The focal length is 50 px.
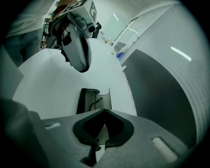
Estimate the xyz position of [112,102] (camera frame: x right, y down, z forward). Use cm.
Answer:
(3.2, 7.7, 19.0)

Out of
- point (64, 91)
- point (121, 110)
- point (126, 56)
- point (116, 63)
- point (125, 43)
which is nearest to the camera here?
point (64, 91)

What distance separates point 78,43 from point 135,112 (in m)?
0.333

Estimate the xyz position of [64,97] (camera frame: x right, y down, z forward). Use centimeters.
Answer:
(-11.7, 3.8, 11.5)

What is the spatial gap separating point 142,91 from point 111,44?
1607mm

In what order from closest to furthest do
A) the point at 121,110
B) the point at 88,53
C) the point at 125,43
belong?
the point at 88,53, the point at 121,110, the point at 125,43

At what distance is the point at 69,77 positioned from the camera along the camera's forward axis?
0.492 feet

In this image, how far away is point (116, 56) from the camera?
66.1cm

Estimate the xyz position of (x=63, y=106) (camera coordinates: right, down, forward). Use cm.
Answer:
(-11.1, 6.1, 10.4)

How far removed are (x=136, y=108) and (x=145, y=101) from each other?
0.060m

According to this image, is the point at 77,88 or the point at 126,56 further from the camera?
the point at 126,56

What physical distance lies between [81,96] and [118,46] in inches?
45.70

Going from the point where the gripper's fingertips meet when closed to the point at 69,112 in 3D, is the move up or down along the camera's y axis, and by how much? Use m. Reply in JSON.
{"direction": "down", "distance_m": 0.023}

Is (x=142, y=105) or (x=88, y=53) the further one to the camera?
(x=142, y=105)

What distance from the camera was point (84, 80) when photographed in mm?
179

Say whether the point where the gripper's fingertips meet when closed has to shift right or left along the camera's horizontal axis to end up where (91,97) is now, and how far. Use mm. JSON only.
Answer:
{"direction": "left", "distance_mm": 37}

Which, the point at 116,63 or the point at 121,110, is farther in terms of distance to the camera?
the point at 116,63

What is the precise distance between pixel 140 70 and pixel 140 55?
6.01 inches

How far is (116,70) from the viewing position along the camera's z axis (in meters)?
0.385

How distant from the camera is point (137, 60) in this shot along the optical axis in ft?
1.112

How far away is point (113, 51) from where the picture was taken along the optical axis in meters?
0.821

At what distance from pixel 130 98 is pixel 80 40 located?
1.077 feet

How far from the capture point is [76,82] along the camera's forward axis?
15.7 centimetres

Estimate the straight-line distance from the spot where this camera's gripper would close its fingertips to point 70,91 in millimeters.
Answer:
105

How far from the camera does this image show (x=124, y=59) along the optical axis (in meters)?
0.514

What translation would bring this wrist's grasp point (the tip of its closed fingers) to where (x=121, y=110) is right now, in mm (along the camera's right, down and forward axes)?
(75, 59, 82)

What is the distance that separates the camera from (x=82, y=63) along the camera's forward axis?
3.15 inches
